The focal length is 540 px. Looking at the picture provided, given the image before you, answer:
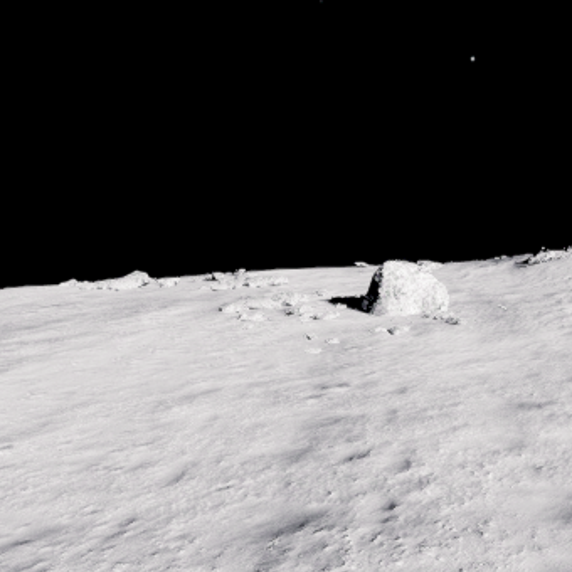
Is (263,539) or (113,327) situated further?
(113,327)

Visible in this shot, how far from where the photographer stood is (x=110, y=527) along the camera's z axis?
8367 millimetres

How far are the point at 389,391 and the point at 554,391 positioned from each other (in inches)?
153

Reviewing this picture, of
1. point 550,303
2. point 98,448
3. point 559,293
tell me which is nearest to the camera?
point 98,448

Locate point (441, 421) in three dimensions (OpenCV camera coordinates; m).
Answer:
(3.23, 2.82, 10.54)

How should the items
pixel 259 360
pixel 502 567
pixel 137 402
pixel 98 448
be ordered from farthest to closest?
pixel 259 360 > pixel 137 402 > pixel 98 448 > pixel 502 567

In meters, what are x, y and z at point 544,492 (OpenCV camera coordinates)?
(3.77, 3.00, 7.06)

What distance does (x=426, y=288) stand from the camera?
71.3 feet

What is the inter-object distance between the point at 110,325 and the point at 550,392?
1760cm

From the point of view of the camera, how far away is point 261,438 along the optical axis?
11.0 metres

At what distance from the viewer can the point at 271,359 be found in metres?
16.9

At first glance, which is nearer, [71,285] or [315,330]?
[315,330]

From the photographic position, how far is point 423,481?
806 cm

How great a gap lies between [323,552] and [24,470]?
7.20 meters

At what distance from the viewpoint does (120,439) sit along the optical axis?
39.4 feet

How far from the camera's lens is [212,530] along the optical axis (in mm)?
7663

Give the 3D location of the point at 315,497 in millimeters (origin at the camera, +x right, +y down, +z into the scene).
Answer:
(470, 3376, 8171)

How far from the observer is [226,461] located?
33.3 ft

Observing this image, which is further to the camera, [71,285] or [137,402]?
[71,285]

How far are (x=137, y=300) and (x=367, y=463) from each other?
68.6 feet

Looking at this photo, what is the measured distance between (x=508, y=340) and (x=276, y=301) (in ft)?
35.7

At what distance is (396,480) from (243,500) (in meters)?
2.52

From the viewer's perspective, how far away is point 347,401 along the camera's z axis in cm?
1258
